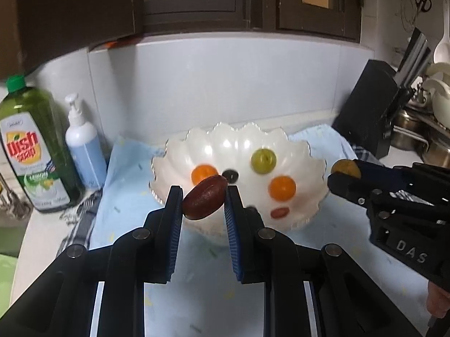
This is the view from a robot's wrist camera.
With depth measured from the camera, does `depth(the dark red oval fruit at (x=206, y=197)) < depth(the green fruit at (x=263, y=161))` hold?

yes

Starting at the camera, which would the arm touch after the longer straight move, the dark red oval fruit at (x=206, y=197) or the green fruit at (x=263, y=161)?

the green fruit

